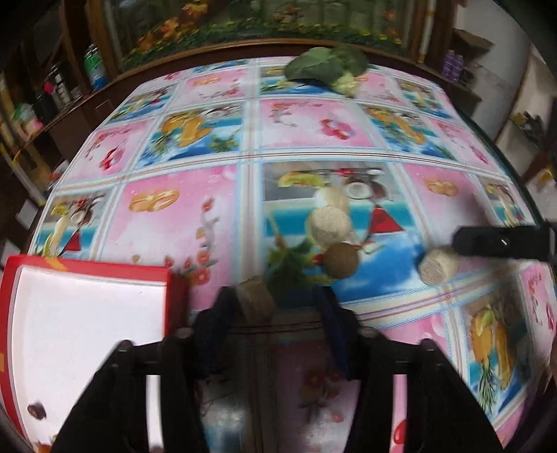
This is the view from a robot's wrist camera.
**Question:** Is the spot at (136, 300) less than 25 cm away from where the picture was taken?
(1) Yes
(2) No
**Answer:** (1) Yes

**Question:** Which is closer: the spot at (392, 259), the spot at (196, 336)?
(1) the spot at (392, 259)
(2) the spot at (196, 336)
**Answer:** (2) the spot at (196, 336)

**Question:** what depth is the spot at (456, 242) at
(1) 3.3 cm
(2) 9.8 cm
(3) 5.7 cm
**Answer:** (2) 9.8 cm

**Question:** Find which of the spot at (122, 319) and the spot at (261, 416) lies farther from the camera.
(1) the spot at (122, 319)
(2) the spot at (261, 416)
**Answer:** (1) the spot at (122, 319)

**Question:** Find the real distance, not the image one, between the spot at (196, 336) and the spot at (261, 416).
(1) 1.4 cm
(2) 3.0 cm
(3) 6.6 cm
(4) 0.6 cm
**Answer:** (3) 6.6 cm

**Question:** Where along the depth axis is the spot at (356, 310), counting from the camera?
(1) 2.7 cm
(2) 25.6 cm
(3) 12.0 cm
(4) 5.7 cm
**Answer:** (3) 12.0 cm

